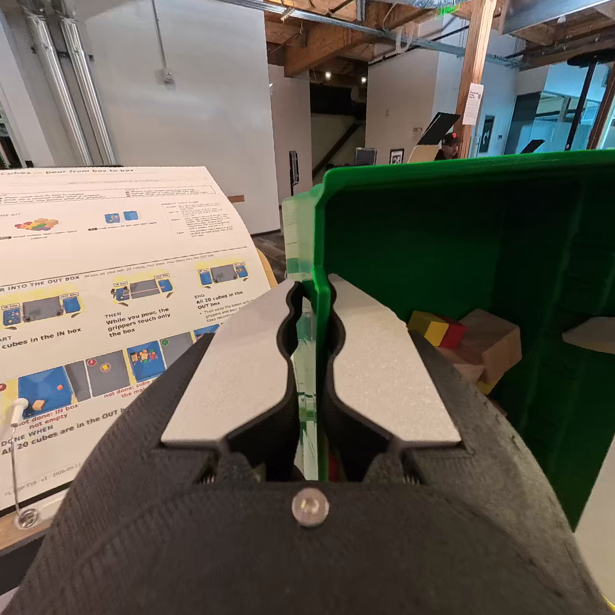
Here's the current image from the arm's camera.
Quick one: how much further out is the instruction sheet near 89,295 than the green box near 491,257? A rough figure will do. Around 3 in deeper.
what is distance of the point at 382,418 to the camera
A rough figure will do. Estimated at 3 in.
Please tell me the depth of the point at 267,394 as seen from the camera. A rough figure will do. Maybe 3 in.
Which is farther from the spot the photo was taken from, the point at 166,62 or the point at 260,298? The point at 166,62 lies farther out.
What's the distance to the point at 381,13 from the camera position? A rough figure will do. Maybe 170 in.
which is deeper the point at 26,345 or the point at 16,584 I'd go with the point at 16,584.
Measure the straight-line distance from the green box near 491,257 to the instruction sheet near 89,295. A rough figure will do. Looks like 15 in.
